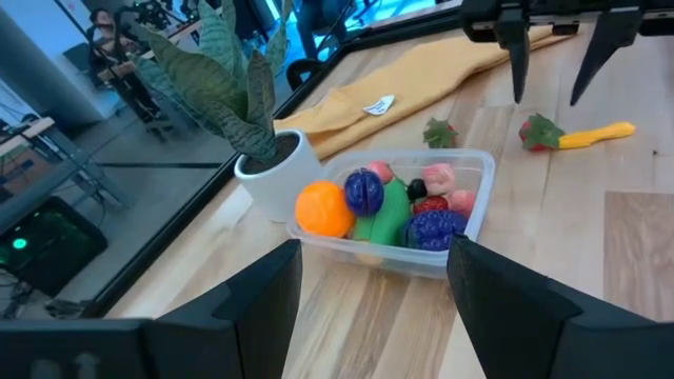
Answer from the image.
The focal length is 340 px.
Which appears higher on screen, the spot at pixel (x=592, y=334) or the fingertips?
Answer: the fingertips
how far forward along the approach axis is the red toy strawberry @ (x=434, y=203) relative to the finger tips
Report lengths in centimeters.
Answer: about 18.2 cm
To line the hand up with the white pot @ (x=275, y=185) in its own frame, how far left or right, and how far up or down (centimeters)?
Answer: left: 8.4 cm, down: 6.7 cm
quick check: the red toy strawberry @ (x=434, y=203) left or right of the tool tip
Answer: right
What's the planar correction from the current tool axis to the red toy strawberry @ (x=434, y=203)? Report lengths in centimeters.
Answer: right: 7.2 cm, down: 5.5 cm
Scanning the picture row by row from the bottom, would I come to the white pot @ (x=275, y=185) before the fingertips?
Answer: no
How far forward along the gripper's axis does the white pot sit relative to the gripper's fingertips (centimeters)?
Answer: about 26.4 cm
